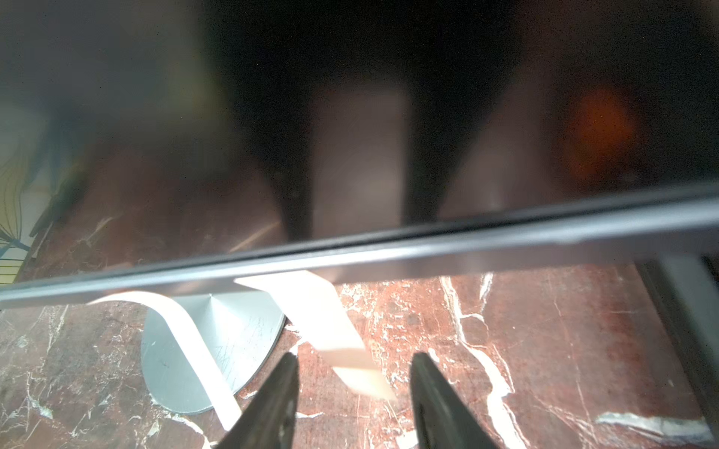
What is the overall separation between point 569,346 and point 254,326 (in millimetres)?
252

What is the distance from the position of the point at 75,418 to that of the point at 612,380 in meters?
0.51

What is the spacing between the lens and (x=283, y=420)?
7.7 cm

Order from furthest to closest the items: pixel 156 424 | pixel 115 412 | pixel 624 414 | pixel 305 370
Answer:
pixel 115 412, pixel 156 424, pixel 305 370, pixel 624 414

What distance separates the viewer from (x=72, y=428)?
0.938ft

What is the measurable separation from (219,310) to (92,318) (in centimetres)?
25.3

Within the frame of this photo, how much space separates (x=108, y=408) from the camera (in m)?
0.28

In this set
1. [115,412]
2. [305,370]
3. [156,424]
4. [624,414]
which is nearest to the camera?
[624,414]

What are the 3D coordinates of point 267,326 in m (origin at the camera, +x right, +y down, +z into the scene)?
(-0.082, 0.094, 0.241)

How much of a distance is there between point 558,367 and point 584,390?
0.049 feet

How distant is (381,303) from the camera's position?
22.4cm

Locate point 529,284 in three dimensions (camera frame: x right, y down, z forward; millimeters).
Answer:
(133, 45, 190)

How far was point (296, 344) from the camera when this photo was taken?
23.6cm

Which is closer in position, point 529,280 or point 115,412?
point 529,280

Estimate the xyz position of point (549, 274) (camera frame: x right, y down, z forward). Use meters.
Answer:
(0.146, 0.038, 0.188)

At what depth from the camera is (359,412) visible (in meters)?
0.19

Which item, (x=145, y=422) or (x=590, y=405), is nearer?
(x=590, y=405)

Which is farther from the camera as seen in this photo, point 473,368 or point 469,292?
point 469,292

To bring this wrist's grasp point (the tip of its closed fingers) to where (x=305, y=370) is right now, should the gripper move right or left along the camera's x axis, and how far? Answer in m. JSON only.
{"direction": "left", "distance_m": 0.043}

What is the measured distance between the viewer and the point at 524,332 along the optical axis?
0.18 m

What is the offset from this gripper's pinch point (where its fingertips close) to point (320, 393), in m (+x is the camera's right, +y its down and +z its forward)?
(-0.028, 0.083, 0.114)

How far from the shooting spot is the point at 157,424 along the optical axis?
0.25m

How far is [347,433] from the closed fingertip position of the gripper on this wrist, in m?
0.14

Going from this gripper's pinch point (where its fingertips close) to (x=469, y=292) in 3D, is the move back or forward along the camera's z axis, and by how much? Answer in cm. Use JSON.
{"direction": "forward", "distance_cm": 10.7}

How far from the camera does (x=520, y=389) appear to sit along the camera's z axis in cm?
16.6

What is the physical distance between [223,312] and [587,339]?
30.9 cm

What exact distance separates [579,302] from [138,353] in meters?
0.44
